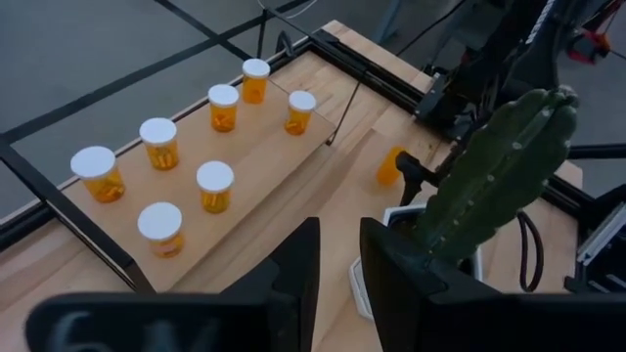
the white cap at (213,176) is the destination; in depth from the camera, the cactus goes farther
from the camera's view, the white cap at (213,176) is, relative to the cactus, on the left.
